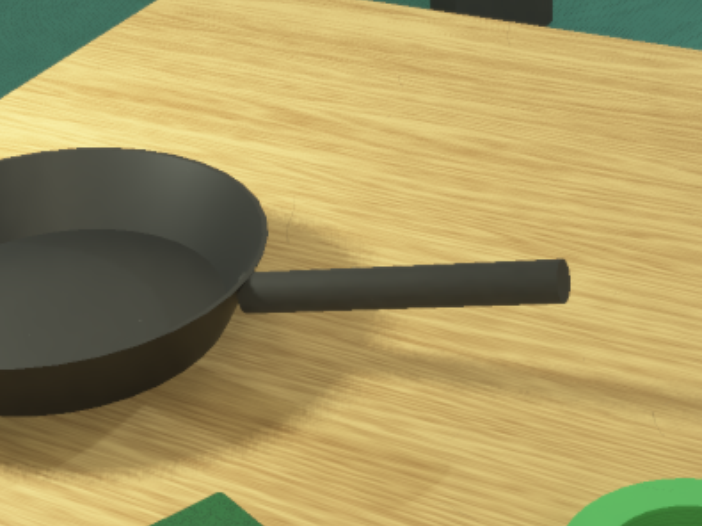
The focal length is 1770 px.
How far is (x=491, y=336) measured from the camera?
93.8 cm

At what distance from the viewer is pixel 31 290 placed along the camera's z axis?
1.000 meters

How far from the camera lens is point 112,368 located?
87.5cm

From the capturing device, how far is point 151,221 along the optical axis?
1048mm

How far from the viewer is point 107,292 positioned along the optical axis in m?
0.993

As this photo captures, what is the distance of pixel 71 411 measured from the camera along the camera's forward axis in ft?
2.947

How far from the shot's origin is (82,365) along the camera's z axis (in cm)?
86.2
